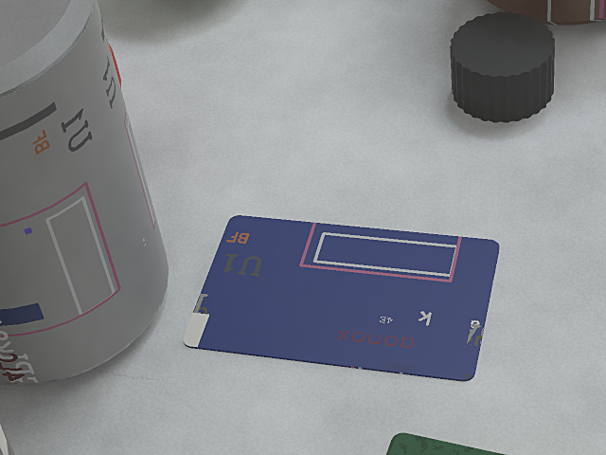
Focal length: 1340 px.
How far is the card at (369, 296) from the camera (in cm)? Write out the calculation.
Actual size ≈ 8.6 cm
Opposite edges: (207, 277), (487, 311)
Size in pixels = √((487 − 207)² + (311 − 277)²) = 282 px
Depth = focal length × actual size / size in pixels = 1340 × 8.6 / 282 = 40.9 cm
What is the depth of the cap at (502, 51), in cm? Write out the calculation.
Actual size ≈ 3.8 cm
Opposite edges: (502, 12), (502, 121)
Size in pixels = 121 − 12 = 109 px
Depth = focal length × actual size / size in pixels = 1340 × 3.8 / 109 = 46.7 cm
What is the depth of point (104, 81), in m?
0.34
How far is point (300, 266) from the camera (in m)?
0.41
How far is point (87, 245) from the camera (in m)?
0.35
